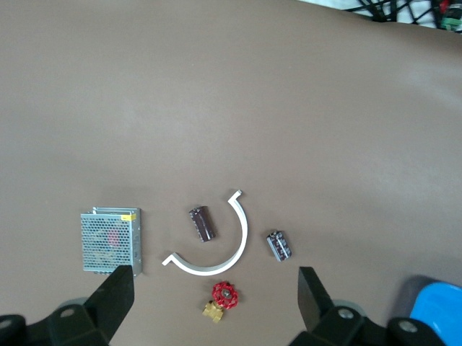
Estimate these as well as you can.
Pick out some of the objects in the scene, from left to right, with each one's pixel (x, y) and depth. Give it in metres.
metal power supply box: [111, 236], 0.516 m
white curved plastic strip: [175, 258], 0.520 m
black cylindrical capacitor: [199, 215], 0.508 m
brass valve with red handle: [224, 294], 0.502 m
black cylindrical capacitor: [276, 240], 0.493 m
blue plastic object: [438, 305], 0.493 m

